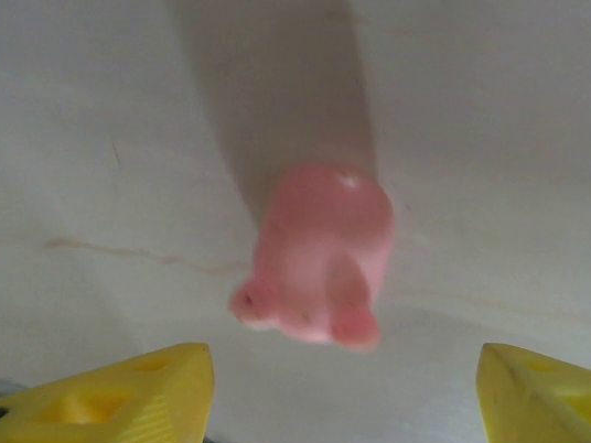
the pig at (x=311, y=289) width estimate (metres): 0.031
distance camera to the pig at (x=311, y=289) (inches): 3.6
